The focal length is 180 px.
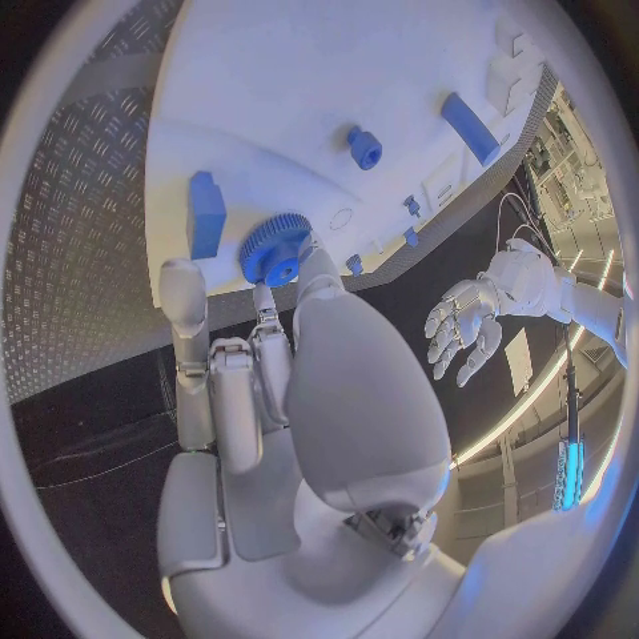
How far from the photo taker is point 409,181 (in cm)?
14.9

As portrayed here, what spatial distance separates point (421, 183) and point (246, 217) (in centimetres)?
18.8

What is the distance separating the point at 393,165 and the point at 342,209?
0.173 ft

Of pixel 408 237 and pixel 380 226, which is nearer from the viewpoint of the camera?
pixel 380 226

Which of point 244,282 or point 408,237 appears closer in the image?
point 244,282

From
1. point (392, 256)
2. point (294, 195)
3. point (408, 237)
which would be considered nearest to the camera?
point (294, 195)

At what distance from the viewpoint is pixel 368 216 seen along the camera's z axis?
0.175 meters

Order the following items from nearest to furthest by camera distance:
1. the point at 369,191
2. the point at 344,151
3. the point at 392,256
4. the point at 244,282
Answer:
the point at 344,151 < the point at 369,191 < the point at 244,282 < the point at 392,256

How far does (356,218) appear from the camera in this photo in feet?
0.552

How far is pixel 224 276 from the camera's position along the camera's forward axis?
137 mm

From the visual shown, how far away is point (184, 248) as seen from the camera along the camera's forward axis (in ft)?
0.293

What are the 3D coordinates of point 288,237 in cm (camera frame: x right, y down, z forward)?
(-1.7, -4.4, 11.7)

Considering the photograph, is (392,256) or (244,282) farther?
(392,256)

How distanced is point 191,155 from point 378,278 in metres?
0.517

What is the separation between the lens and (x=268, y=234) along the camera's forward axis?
0.355 feet

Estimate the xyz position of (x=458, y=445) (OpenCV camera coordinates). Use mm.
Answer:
(916, 640, 807)

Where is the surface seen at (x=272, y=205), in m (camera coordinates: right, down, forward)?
(-0.026, -0.057, 0.103)

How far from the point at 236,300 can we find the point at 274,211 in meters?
0.108

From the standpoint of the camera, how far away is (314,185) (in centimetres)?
10.7

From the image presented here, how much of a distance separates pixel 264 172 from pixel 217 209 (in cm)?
3.8

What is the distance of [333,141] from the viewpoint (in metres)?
0.073

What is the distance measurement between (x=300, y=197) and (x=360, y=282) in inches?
13.74

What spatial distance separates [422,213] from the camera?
0.782 ft
